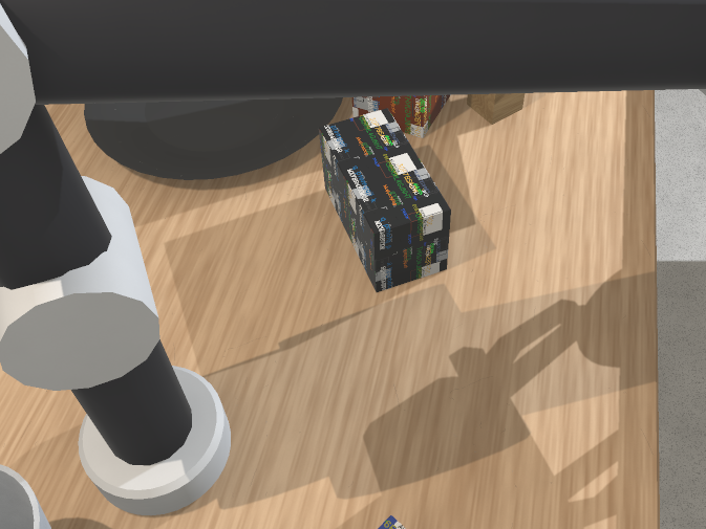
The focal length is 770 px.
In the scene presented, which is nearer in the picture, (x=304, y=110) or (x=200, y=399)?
(x=200, y=399)

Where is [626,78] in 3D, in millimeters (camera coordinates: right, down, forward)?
(114, -78, 321)

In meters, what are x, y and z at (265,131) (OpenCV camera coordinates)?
(-0.080, -0.123, 0.709)

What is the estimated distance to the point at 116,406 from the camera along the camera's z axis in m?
0.417

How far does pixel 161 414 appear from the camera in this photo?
17.54 inches

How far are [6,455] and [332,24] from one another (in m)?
0.402

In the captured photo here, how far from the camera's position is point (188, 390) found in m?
0.508

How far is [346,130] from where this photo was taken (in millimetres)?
605

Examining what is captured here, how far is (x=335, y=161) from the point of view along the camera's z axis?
0.588 m

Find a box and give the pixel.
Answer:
(385,199)

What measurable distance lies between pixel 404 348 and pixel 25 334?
292mm

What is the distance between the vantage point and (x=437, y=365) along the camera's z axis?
551 mm

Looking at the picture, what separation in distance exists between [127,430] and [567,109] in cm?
48.8

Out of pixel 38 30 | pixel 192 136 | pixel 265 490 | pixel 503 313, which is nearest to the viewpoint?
pixel 38 30

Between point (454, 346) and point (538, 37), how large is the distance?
0.303 m

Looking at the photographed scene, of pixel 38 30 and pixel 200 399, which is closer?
pixel 38 30

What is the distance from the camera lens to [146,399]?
0.426m

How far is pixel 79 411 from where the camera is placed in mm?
541
